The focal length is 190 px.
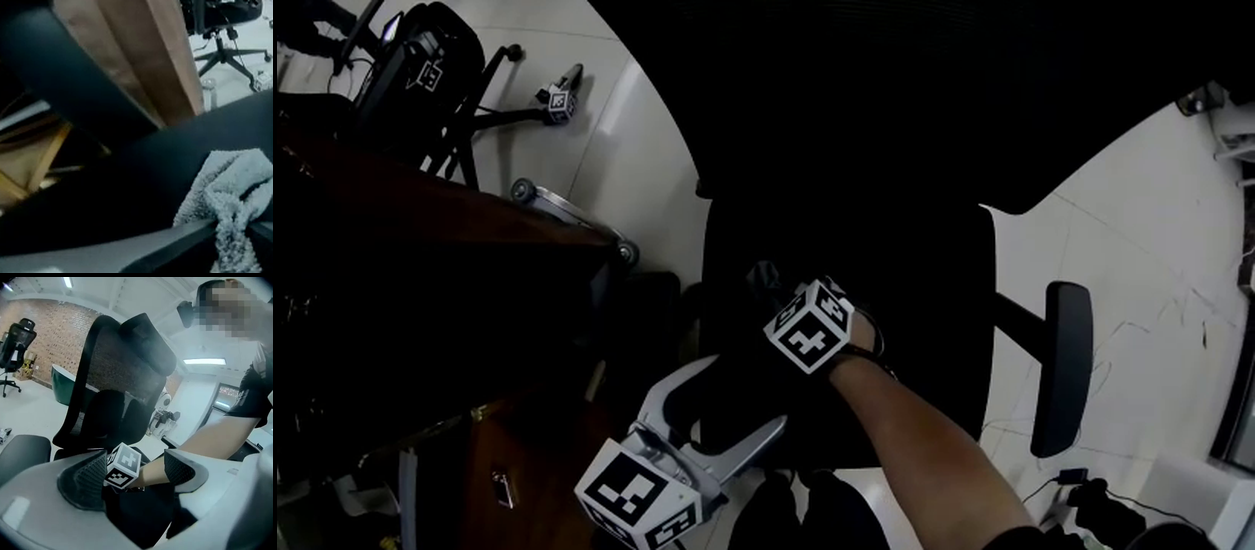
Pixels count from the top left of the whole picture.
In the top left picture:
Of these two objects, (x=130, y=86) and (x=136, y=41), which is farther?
(x=130, y=86)

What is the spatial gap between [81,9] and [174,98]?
326 mm

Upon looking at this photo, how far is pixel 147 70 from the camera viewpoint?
1.643 ft

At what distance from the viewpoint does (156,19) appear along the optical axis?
39.6 cm

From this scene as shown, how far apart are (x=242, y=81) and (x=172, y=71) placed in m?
0.886

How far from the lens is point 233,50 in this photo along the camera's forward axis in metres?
1.144

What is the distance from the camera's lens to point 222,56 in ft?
3.712

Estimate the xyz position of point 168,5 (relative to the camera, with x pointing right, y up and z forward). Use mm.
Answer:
(55, 352, 461)

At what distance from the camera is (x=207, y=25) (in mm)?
850

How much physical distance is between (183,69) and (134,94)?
0.161 meters

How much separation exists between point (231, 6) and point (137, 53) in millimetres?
657

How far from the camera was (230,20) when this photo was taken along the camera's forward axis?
30.67 inches

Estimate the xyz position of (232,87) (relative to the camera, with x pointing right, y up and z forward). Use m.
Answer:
(0.600, 0.329, 1.104)

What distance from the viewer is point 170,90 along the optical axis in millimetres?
516

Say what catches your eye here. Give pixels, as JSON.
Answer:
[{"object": "grey cloth", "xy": [236, 179]}]

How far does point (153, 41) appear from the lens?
1.412 feet
